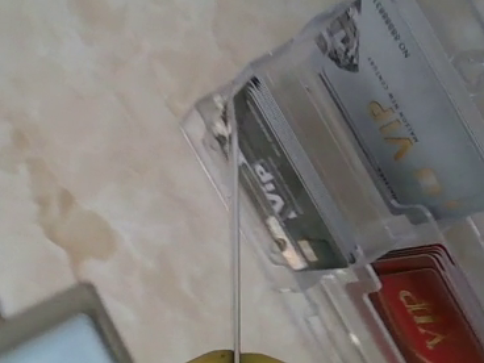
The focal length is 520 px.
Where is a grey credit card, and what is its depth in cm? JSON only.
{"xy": [425, 155], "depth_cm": 20.4}
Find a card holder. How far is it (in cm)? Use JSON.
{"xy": [480, 186], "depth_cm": 19.3}
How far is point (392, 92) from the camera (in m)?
0.202
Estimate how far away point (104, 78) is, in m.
0.259
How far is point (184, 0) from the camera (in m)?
0.272
